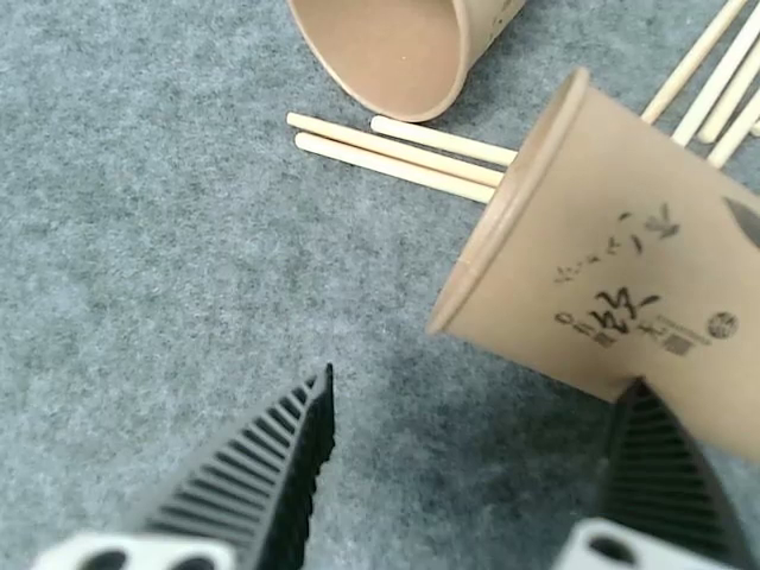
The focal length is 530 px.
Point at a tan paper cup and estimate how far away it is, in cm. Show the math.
Pixel: (618, 263)
Edge pixels: (592, 395), (689, 152)
Apparent size = √((689 − 592)² + (395 − 152)²) = 262 px
Real size ≈ 5.0 cm
Depth = focal length × real size ÷ apparent size = 530 × 5.0 ÷ 262 = 10.1 cm
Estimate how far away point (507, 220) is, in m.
0.093
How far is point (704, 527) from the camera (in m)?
0.073
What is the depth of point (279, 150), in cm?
17.9
